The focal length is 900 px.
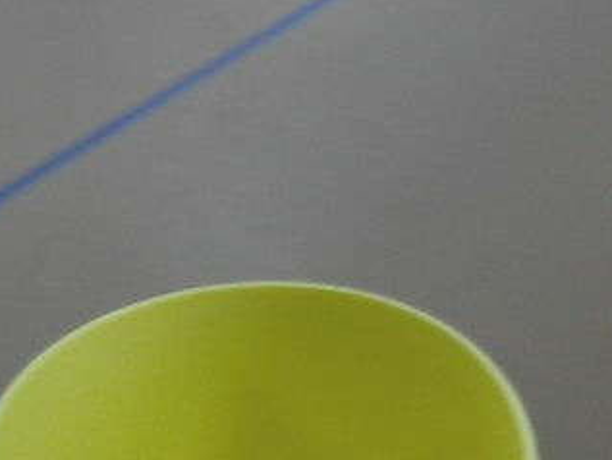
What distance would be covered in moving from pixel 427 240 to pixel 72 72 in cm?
23.6

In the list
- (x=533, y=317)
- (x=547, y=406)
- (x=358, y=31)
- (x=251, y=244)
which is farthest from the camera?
(x=358, y=31)

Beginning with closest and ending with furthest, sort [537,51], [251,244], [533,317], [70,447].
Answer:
[70,447] → [533,317] → [251,244] → [537,51]

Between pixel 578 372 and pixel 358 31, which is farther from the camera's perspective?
pixel 358 31

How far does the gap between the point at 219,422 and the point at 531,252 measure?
0.742 ft

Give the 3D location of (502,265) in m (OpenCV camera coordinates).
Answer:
(0.074, 0.013, 0.353)

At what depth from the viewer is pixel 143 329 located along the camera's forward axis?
14.9cm

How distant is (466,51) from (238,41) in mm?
124

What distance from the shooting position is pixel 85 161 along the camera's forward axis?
16.67 inches

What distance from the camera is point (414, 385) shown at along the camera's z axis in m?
0.145

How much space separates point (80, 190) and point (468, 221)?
0.567 ft

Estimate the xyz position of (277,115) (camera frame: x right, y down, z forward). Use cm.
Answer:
(-1.4, -5.7, 44.3)

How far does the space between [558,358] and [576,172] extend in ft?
0.344

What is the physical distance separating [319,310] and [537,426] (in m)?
0.171

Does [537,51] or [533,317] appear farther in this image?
[537,51]

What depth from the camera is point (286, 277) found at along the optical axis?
0.355 meters

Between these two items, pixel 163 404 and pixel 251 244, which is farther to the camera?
pixel 251 244

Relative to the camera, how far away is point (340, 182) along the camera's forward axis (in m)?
0.399

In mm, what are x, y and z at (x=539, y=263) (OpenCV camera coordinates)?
(87, 12, 353)

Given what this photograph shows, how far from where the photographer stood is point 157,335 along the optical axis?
0.150 m

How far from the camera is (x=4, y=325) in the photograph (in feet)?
1.124

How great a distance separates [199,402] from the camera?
0.155 metres

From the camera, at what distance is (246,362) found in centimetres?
15.5
